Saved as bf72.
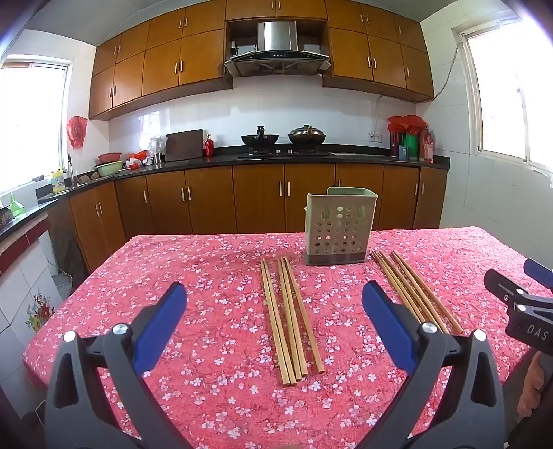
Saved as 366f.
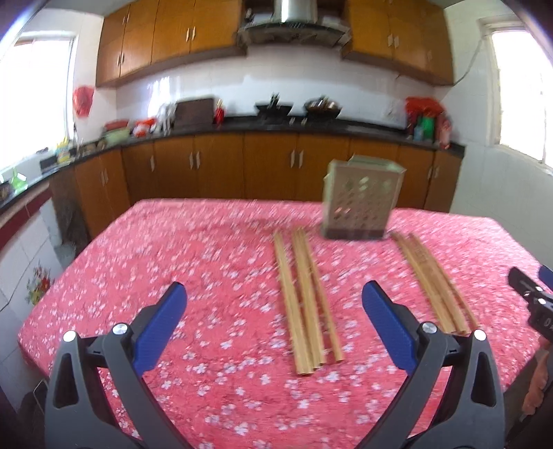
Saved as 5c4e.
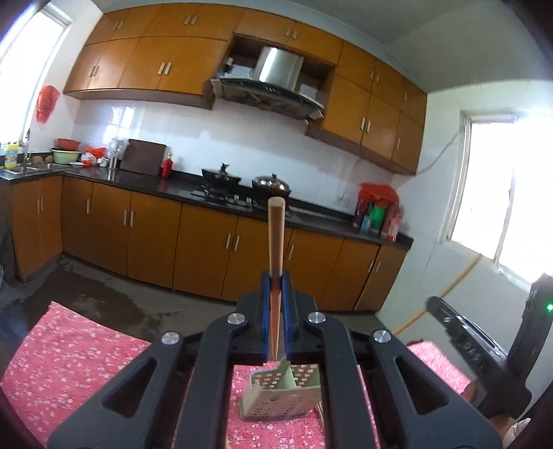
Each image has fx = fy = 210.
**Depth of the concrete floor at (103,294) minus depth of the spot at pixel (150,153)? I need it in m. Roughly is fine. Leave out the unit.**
-0.5

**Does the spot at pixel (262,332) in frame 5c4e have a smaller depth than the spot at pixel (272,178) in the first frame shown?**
yes

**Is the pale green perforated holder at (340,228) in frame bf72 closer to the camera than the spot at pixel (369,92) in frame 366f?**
yes

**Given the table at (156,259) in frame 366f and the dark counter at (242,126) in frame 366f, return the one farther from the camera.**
dark counter

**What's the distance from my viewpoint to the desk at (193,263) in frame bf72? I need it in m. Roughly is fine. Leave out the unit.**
0.4

